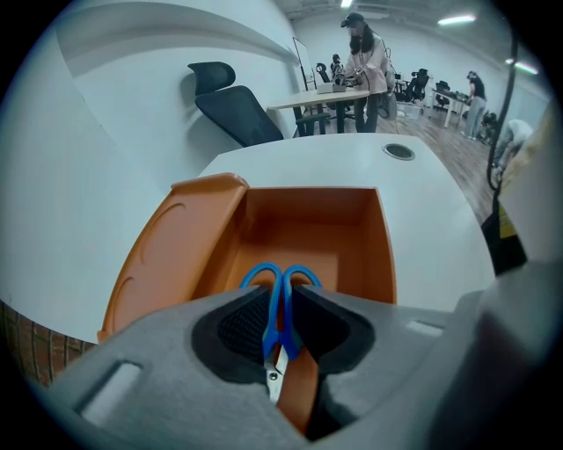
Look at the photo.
[request] I want to know how far the surface at [386, 223] is from the camera. Measure in m. Round it.
[reply] 0.08
[request] is the surface at [221, 270] behind the single orange container at [387, 258] depth-wise
[reply] yes
[request] Okay, how far behind the surface at [379, 178] does the surface at [339, 156] sit? Measure in m. Round it.
[reply] 0.06
[request] How far away from the viewer does the surface at [362, 270] sit? Measure in m. Round it.
[reply] 0.11
[request] need distance the surface at [292, 305] to the surface at [386, 223]
Measure in m. Round it.
[reply] 0.10
[request] Going by depth from the camera, is the surface at [191, 209] the nearer one relative to the surface at [292, 305]?
[reply] no
[request] Distance, the surface at [339, 156] to the single orange container at [387, 258]? Measure in m. Round it.
[reply] 0.22
